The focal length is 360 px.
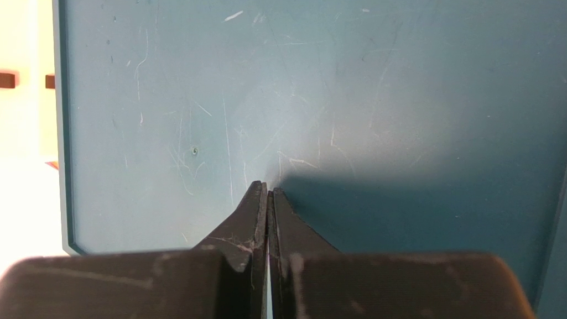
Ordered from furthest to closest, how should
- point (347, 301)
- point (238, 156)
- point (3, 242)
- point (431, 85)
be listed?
point (3, 242), point (238, 156), point (431, 85), point (347, 301)

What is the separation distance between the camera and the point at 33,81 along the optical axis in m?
0.547

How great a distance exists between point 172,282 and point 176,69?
16.3 centimetres

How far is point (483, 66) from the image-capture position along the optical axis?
0.101 meters

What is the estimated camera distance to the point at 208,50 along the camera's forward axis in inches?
6.43

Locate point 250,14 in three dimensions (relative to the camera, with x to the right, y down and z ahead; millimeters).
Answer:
(-13, -60, 146)

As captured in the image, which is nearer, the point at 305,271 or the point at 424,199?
the point at 305,271

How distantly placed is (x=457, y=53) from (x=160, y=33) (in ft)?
0.468

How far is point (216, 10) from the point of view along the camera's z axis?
15.7 cm

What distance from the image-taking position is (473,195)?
108mm

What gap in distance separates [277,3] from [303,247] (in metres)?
0.099

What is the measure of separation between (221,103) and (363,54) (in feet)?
0.230

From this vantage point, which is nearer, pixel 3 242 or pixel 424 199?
pixel 424 199

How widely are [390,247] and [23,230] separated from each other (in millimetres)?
882

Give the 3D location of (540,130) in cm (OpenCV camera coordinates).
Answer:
(6.9, -0.8, 9.6)

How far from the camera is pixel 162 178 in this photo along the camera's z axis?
196 mm

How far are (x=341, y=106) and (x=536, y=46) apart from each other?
59 mm

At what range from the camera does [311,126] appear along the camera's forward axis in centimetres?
13.7

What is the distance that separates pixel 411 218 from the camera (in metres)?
0.120

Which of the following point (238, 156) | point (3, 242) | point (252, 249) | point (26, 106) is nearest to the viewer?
point (252, 249)

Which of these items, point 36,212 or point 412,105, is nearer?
point 412,105

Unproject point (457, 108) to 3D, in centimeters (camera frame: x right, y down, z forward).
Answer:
(5.2, -1.5, 10.7)

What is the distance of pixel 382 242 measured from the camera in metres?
0.126
